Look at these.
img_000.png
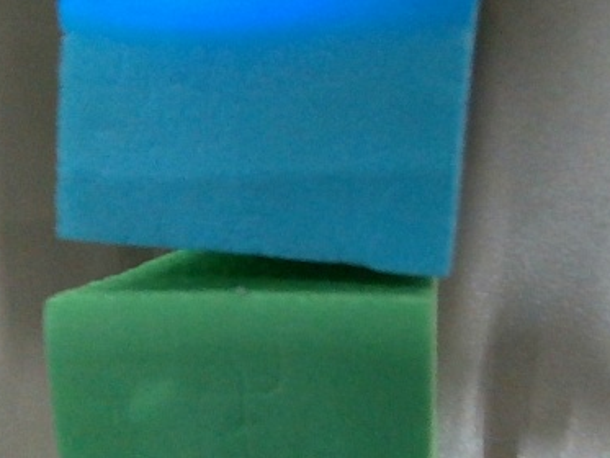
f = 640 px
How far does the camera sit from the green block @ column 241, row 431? About 4 inches from the camera.
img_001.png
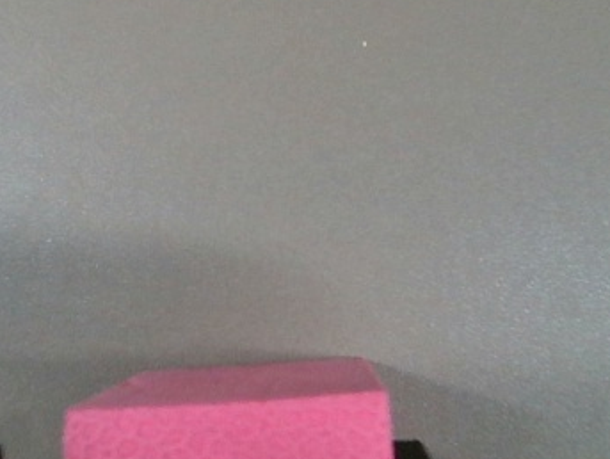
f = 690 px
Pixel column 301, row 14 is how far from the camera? Roughly 8 inches from the viewpoint.
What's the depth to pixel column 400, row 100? It's roughly 8 inches from the lens.
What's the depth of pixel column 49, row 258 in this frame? 8 inches, roughly.
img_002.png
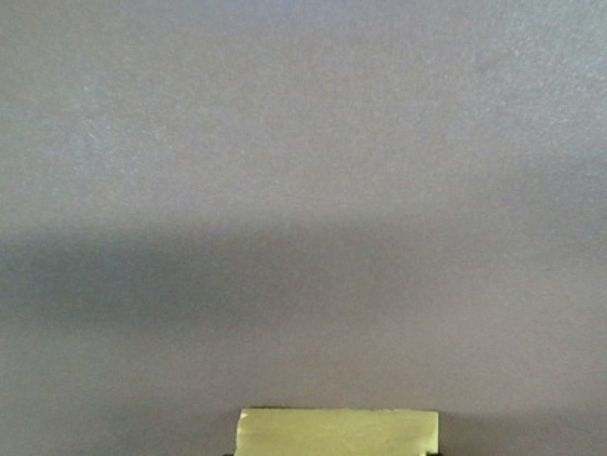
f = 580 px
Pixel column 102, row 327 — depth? It's 7 inches away.
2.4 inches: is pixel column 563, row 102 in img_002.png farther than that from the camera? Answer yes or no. Yes
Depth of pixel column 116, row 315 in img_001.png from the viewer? The camera is 7 inches from pixel column 116, row 315 in img_001.png.
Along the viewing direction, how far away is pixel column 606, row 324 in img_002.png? It's roughly 6 inches from the lens.
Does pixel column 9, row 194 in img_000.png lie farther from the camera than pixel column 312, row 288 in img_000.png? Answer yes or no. Yes
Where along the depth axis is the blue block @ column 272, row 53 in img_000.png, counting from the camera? Somewhere near 4 inches.
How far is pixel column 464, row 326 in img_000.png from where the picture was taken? Its depth is about 6 inches.
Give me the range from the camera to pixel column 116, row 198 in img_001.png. The depth is 8 inches.
